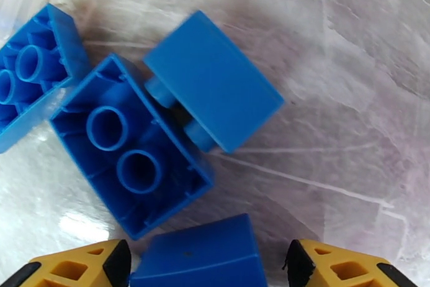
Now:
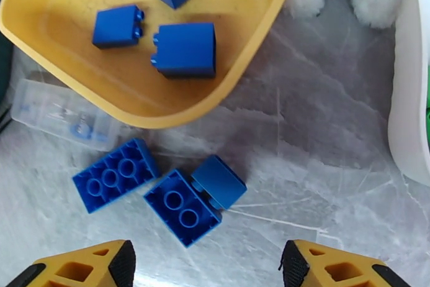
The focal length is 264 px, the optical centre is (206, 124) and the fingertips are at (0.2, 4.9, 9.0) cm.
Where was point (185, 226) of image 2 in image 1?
[131, 190]
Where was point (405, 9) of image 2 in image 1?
out of view
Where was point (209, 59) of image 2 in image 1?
out of view
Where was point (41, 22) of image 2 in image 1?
out of view
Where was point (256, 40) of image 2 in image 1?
out of view
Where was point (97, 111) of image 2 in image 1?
out of view
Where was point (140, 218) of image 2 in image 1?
[60, 169]
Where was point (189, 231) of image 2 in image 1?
[141, 200]
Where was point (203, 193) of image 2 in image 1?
[172, 110]
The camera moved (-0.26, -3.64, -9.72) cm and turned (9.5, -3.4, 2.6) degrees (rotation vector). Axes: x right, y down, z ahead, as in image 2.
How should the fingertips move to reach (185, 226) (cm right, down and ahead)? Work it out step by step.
In image 1: (131, 190)
Lens distortion: small
Corrected for the turn = (131, 190) rotated by (-9.5, 3.4, -2.6) degrees = (148, 241)
Shift in x = 148 - 185 = -37 px
Pixels from centre = 148 - 206 = -58 px
Depth = (focal length * move right - pixels from centre * move ahead) / shift = (264 * (-0.26) - (-58) * (-9.72)) / (-37) = (-68.64 - 563.76) / (-37) = -632.4 / (-37) = 17.1 cm
Right of the camera ~ -1.4 cm
Down from the camera ~ 7.0 cm
Offset = (right, down, depth) - fingertips = (-1.4, 7.0, 17.1) - (0.2, 4.9, 9.0) = (-1.6, 2.1, 8.1) cm
Is that point where the fingertips would close? no
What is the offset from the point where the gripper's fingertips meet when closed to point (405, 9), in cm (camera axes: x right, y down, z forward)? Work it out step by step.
In image 1: out of view, so can't triangulate
Depth ~ 14.8 cm
Right of the camera ~ 16.4 cm
Down from the camera ~ -9.4 cm
Offset = (right, down, depth) - fingertips = (16.4, -9.4, 14.8) - (0.2, 4.9, 9.0) = (16.2, -14.3, 5.8) cm
Is that point where the fingertips would close? no
